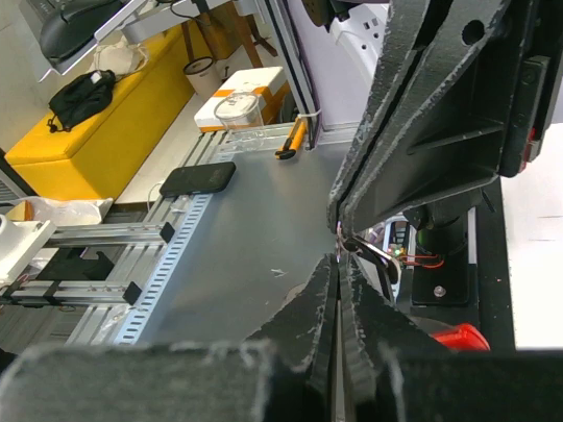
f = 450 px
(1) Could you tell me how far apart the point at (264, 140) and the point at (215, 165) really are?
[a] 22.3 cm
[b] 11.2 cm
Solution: [b] 11.2 cm
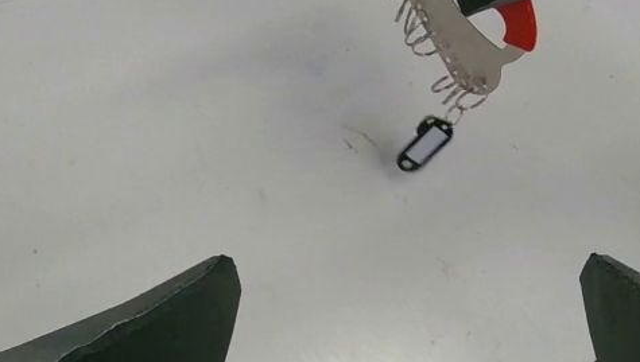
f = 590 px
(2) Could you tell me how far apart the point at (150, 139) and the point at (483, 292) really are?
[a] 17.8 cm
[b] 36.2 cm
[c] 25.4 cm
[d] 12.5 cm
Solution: [c] 25.4 cm
